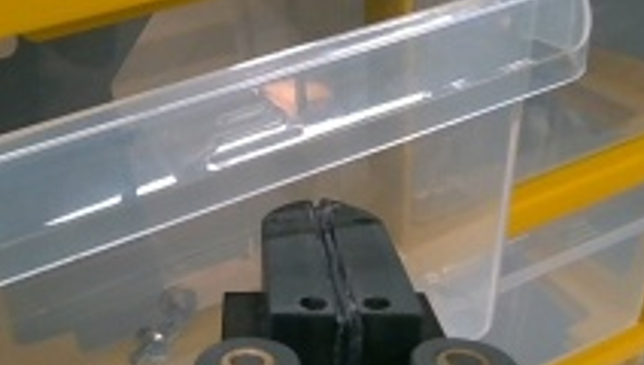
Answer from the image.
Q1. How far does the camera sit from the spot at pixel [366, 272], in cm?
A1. approx. 9.3 cm

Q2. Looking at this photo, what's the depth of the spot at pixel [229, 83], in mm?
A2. approx. 78 mm

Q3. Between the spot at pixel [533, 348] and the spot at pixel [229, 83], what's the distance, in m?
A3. approx. 0.211 m

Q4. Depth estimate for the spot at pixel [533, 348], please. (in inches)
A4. approx. 10.0 in

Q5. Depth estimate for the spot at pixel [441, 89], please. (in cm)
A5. approx. 9.3 cm

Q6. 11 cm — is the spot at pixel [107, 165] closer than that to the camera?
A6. yep

